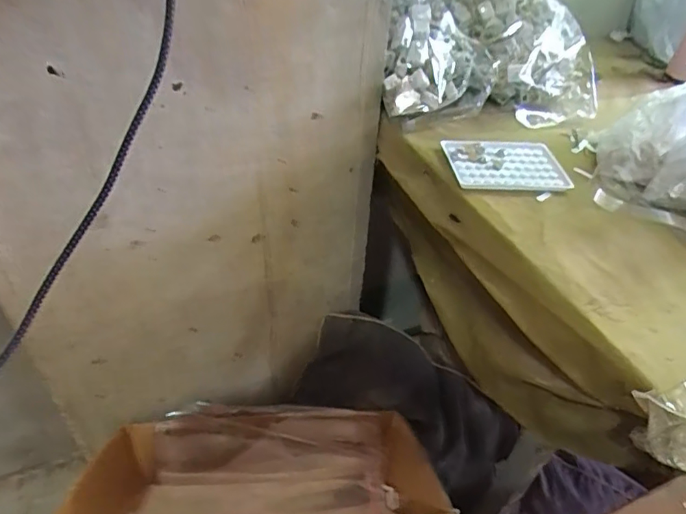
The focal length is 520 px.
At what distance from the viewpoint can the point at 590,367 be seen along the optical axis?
0.400 meters

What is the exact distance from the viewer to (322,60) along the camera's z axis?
0.609 meters

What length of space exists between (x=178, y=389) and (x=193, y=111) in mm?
424

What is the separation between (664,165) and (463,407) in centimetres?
45.2

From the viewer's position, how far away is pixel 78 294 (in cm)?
64.2

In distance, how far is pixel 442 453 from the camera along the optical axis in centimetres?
78.2

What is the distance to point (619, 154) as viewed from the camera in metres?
0.595

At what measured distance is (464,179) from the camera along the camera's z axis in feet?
1.847

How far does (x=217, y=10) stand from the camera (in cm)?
48.6

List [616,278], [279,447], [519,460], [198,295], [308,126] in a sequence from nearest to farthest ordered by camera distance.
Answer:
1. [616,278]
2. [519,460]
3. [308,126]
4. [198,295]
5. [279,447]

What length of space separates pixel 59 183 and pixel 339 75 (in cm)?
32.2

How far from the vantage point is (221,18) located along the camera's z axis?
486 millimetres

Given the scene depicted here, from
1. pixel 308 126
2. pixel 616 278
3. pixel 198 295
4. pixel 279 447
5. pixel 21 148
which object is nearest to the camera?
pixel 616 278

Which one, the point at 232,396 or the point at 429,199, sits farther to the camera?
the point at 232,396

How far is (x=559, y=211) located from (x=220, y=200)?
0.372 meters

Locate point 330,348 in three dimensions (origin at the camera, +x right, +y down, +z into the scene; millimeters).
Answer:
(-20, 149, 838)

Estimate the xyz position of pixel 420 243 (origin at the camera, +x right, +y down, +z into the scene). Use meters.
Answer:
(0.103, -0.016, 0.695)

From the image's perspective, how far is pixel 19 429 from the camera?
99.6 centimetres

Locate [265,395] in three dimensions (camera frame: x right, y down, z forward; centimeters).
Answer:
(-12.7, 23.1, 86.0)

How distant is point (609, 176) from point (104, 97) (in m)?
0.543

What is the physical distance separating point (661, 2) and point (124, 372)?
3.476 ft

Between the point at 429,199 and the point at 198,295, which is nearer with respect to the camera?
the point at 429,199

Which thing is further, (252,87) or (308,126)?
(308,126)
